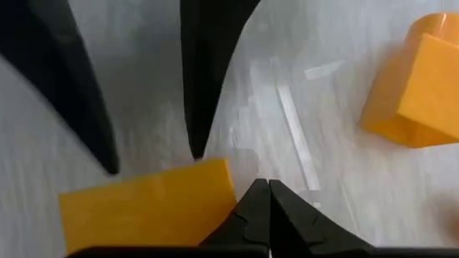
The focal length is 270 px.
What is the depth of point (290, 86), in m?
0.140
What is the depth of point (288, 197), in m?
0.086
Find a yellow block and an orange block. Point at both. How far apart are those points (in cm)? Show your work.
Yellow block: at (164, 208), depth ≈ 9.7 cm
Orange block: at (419, 109), depth ≈ 10.8 cm
Difference across the image ≈ 10.7 cm
Depth difference = 10.8 - 9.7 = 1.1 cm
Straight-line distance = √(difference across the image² + depth difference²) = √(10.7² + 1.1²) = 10.8 cm
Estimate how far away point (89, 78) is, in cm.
8.5
